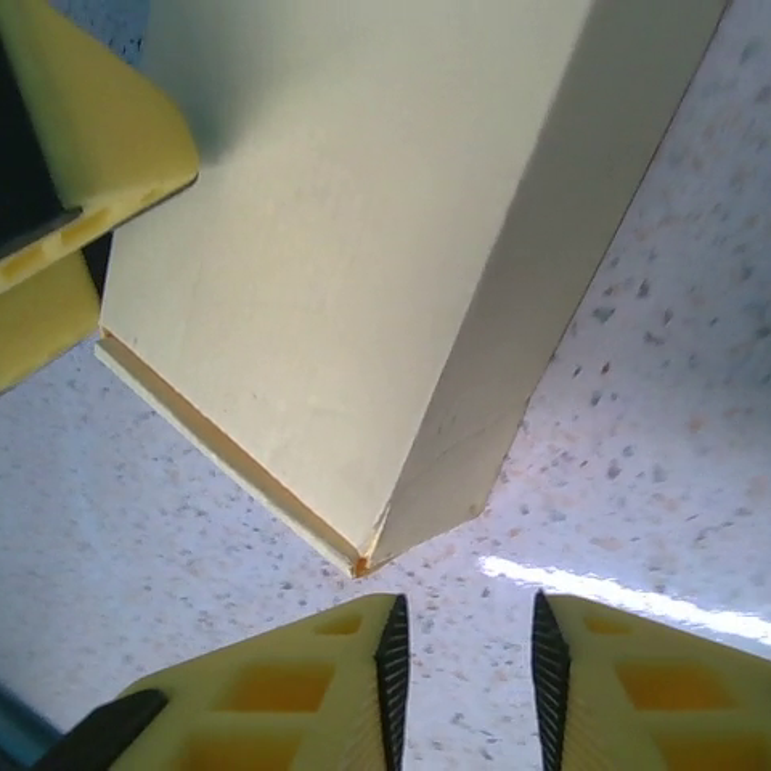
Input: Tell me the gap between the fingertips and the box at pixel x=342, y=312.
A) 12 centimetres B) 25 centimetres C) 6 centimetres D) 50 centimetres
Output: C
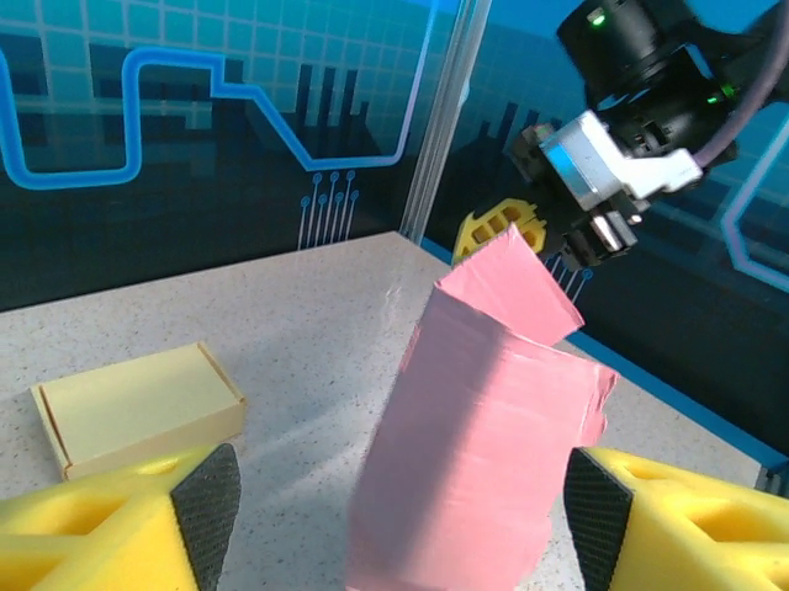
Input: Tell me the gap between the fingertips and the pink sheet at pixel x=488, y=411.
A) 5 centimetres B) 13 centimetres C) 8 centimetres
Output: C
